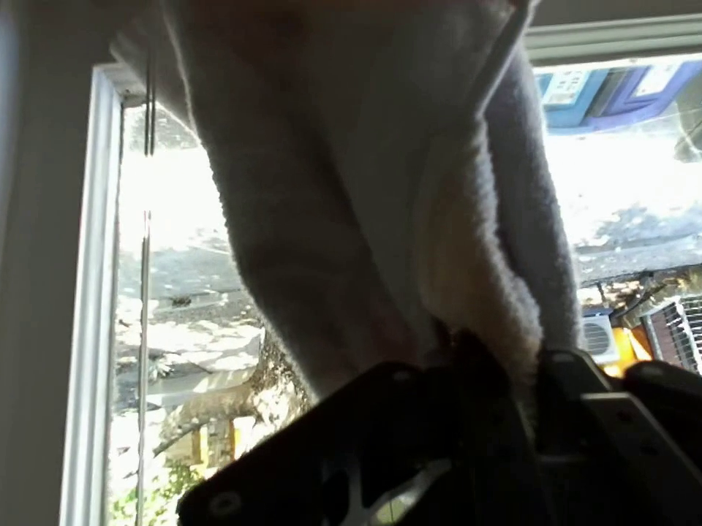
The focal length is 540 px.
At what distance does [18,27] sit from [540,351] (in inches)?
13.78

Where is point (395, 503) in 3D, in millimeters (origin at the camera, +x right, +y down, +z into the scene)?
(10, 52, 116)

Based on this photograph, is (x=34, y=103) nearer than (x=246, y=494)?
No

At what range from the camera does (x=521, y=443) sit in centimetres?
8.9

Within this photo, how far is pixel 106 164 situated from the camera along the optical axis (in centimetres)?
33.5

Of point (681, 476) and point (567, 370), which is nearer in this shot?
point (681, 476)

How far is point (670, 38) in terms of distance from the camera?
34.4 cm

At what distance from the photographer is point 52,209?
31.1 centimetres

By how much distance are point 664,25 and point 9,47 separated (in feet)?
1.304

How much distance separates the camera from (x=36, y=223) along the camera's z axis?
0.310m

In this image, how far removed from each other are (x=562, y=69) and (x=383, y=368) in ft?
1.033

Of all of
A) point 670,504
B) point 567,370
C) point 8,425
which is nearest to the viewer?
point 670,504

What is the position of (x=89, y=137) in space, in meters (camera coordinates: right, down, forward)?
(-0.147, -0.071, 0.319)

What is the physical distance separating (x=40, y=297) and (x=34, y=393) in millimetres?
50

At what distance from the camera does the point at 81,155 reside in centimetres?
31.6

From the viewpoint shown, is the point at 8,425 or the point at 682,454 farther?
the point at 8,425

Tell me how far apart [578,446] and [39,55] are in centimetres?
35.7

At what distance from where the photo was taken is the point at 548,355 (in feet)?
0.416

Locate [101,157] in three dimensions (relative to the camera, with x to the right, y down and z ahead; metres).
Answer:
(-0.146, -0.062, 0.330)

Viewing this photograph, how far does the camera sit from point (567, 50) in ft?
1.134

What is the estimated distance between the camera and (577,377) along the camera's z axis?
117mm

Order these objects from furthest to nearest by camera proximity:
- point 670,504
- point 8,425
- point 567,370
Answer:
point 8,425
point 567,370
point 670,504
